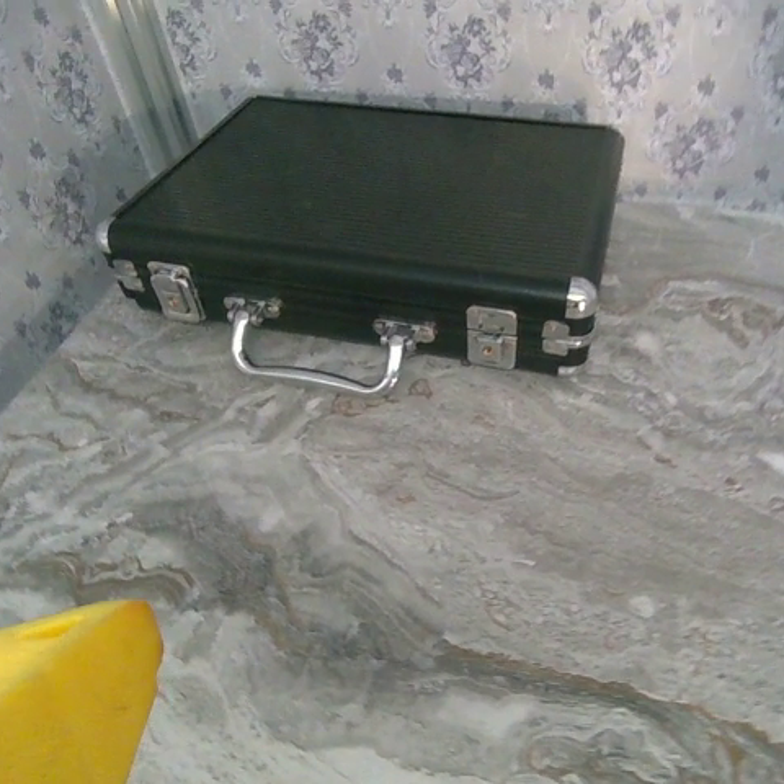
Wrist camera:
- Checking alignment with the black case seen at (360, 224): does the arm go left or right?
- Left!
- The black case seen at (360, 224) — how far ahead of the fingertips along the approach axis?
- Looks like 30.5 cm.
